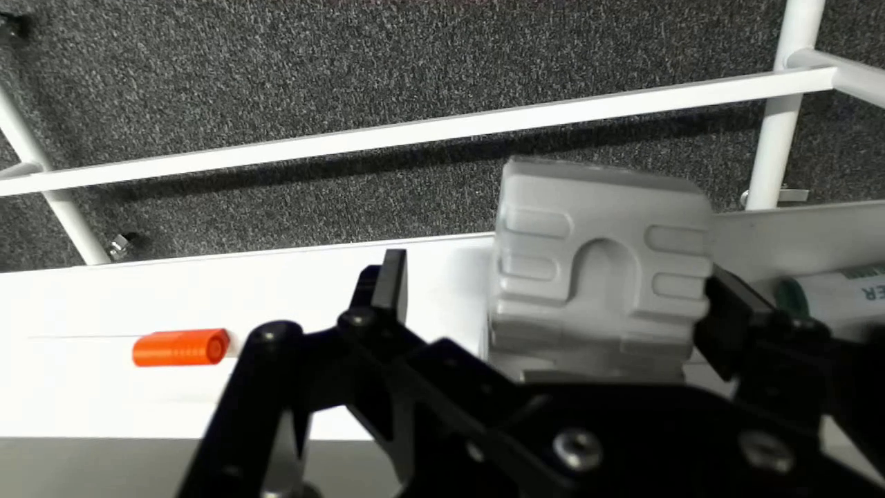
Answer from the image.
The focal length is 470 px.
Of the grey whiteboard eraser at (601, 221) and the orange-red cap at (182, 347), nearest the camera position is the grey whiteboard eraser.
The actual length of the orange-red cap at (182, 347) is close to 2 inches.
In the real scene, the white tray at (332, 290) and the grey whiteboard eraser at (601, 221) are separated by 5 inches, point to point.
